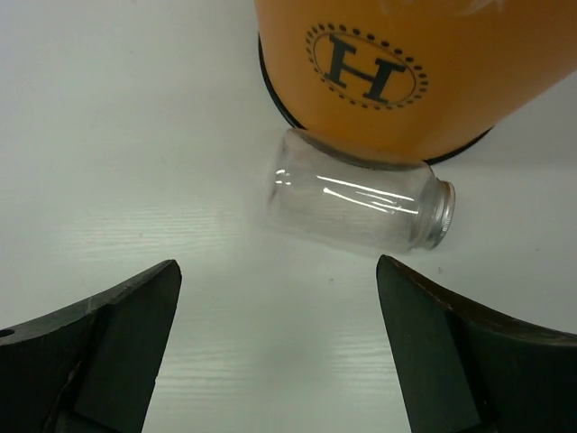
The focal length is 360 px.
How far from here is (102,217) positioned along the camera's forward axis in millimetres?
305

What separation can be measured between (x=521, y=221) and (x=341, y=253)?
0.156 meters

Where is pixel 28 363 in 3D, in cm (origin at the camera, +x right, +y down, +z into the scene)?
(-4.8, 2.7, 6.5)

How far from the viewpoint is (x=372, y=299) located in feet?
0.966

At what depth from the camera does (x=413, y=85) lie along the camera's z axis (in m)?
0.170

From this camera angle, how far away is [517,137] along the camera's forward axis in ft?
1.009

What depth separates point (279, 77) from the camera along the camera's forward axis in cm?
26.0

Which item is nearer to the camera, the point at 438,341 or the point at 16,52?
the point at 438,341

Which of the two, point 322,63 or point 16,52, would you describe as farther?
point 16,52

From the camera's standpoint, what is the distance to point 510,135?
308 millimetres

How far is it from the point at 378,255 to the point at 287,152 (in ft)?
0.373

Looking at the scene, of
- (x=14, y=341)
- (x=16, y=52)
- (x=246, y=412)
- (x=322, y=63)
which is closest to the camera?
(x=14, y=341)

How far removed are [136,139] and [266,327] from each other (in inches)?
7.79

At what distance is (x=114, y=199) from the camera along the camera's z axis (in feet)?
1.004

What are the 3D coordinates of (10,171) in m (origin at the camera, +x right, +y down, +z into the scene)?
(-0.246, -0.042, 0.310)

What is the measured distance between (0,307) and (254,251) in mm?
221

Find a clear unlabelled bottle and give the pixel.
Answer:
(356, 203)

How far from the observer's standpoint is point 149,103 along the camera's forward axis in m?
0.315
